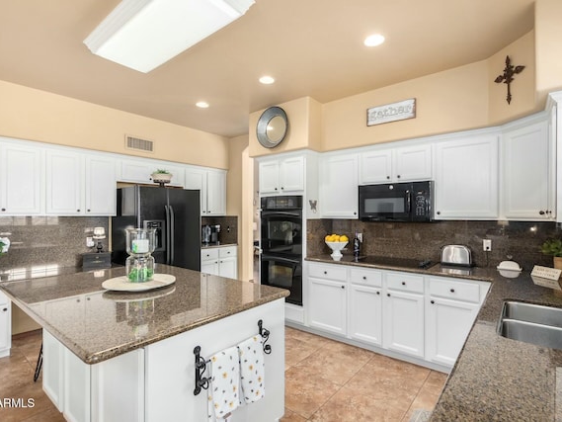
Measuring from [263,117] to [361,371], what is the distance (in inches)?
116

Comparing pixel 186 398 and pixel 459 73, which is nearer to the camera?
pixel 186 398

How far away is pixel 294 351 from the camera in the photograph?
315 centimetres

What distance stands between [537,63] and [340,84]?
1.63 meters

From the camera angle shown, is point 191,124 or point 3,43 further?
point 191,124

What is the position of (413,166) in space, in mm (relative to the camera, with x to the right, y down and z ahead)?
(1339, -450, 3164)

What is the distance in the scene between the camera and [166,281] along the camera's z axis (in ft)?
6.67

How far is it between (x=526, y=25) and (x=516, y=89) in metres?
0.44

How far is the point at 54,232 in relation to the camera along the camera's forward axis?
3.66m

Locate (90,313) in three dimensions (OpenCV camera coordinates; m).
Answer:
(-0.89, 0.48, 1.46)

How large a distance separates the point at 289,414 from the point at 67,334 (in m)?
1.60

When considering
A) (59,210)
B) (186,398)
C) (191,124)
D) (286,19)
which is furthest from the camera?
(191,124)

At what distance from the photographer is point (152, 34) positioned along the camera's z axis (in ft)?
6.56

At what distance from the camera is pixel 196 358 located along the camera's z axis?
142cm

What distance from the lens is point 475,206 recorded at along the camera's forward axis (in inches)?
111

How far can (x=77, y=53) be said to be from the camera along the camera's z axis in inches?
102

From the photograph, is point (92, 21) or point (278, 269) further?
point (278, 269)

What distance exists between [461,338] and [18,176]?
14.8 feet

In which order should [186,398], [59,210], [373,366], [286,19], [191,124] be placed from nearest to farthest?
[186,398], [286,19], [373,366], [59,210], [191,124]

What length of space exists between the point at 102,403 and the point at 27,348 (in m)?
2.48

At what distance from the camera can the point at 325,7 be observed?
6.64ft

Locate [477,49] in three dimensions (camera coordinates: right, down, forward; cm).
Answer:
(161, -132, 256)

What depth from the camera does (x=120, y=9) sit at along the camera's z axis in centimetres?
184
